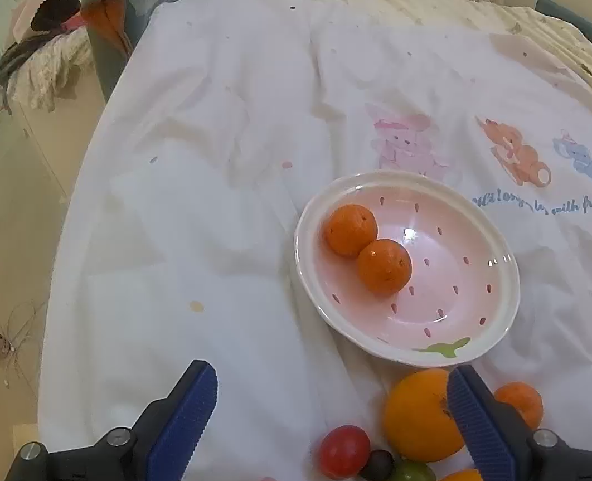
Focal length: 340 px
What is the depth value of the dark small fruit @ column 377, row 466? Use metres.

0.176 meters

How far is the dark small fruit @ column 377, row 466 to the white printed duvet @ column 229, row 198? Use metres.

0.252 meters

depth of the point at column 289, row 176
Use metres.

0.331 meters

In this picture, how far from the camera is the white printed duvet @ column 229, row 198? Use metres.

0.313 meters

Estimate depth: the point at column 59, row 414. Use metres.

0.199 meters

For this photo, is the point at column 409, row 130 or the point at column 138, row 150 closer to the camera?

The point at column 138, row 150

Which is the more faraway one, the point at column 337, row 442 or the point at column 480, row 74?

The point at column 480, row 74

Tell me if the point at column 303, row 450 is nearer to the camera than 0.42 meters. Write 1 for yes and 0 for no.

1

